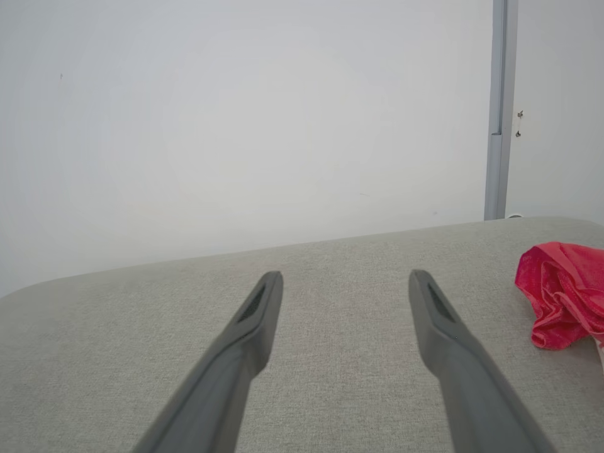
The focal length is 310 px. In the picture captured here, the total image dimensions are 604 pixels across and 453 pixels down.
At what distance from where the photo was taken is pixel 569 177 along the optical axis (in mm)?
621

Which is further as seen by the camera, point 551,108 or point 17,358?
point 551,108

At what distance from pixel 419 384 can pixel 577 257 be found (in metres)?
0.17

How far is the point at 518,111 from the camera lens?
574mm

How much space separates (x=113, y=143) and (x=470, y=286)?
27.46 inches

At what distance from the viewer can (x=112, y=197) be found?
2.355 feet

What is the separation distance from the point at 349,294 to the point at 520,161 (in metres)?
0.54

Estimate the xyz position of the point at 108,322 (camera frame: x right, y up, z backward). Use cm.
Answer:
(-24.6, -12.3, -42.1)

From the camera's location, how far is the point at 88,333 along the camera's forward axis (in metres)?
0.41

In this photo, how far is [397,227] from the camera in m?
0.67

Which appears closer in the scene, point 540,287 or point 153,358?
point 540,287

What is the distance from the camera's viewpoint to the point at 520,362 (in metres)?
0.23

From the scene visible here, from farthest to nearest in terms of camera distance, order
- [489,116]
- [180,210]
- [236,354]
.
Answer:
[180,210] → [489,116] → [236,354]

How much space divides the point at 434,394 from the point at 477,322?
87 mm

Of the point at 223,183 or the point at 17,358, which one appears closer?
the point at 17,358

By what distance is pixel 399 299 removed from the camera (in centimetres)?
32.0

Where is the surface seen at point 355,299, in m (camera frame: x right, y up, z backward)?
(0.059, -0.080, -0.336)

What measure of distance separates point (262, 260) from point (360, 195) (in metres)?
0.28

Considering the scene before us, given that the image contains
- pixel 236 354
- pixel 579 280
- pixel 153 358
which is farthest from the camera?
pixel 153 358

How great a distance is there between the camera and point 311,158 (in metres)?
0.63

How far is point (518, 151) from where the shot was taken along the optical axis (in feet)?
2.00

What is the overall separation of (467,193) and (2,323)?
33.39 inches

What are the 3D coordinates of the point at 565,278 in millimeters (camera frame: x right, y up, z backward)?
(223, -45, -236)
